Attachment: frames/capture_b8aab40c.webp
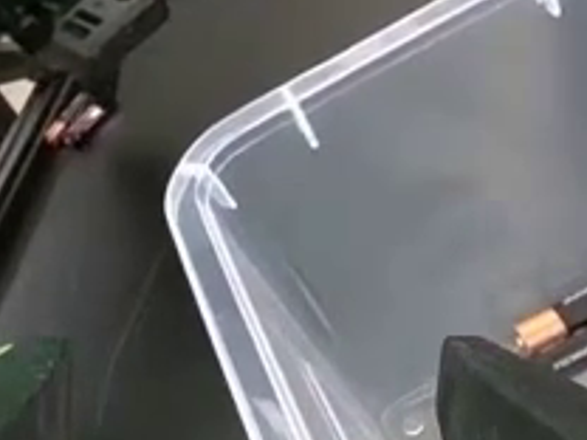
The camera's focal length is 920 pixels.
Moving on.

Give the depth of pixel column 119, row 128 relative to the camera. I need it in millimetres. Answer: Somewhere near 601 mm.
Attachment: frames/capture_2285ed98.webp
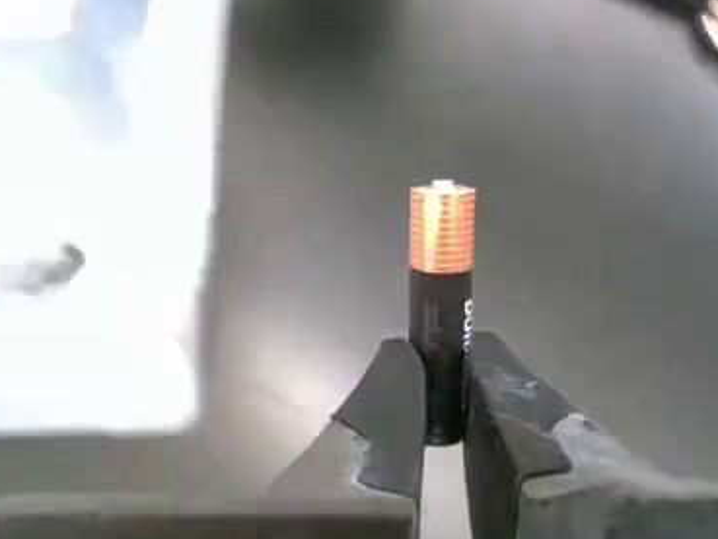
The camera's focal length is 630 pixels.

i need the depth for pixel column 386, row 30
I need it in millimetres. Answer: I'd say 373 mm.
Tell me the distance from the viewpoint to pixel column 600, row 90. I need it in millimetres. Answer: 360 mm or so.
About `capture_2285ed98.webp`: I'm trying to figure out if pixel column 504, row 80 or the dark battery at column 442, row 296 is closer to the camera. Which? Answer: The dark battery at column 442, row 296 is closer.
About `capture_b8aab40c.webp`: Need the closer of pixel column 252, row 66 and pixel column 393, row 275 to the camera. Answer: Pixel column 393, row 275 is closest.
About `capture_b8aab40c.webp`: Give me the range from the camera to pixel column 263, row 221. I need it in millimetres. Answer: Estimated at 308 mm.
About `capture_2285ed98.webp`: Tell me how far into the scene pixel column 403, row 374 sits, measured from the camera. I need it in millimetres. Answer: I'd say 89 mm.
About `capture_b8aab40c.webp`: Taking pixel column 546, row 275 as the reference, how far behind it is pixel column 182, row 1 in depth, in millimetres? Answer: Around 312 mm deeper.
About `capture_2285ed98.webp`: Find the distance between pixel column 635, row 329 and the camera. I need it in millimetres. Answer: It's roughly 293 mm from the lens.
